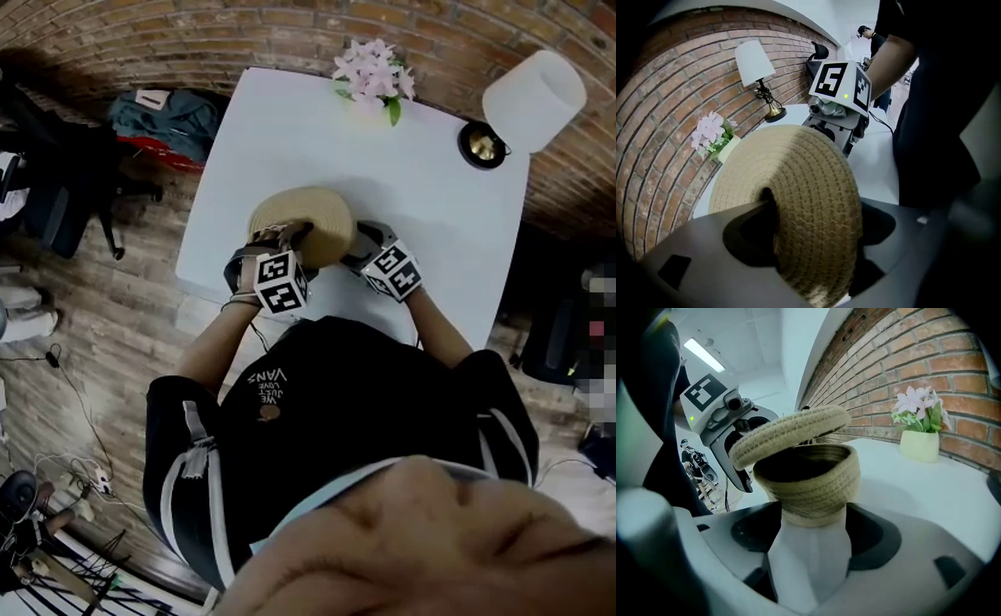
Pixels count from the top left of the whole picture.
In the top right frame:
Prompt: From this vantage point, how far off is point (783, 102)?
(a) 47.0 inches
(b) 24.1 inches
Response: (b)

Prompt: What's the distance between the tipped-up lid seen at (796, 199) and point (768, 94)?
(a) 12.0 inches
(b) 19.8 inches
(c) 7.3 inches
Response: (b)

Prompt: Find which of point (761, 120) and the tipped-up lid seen at (796, 199) lies farther from the camera.
(a) point (761, 120)
(b) the tipped-up lid seen at (796, 199)
Response: (a)

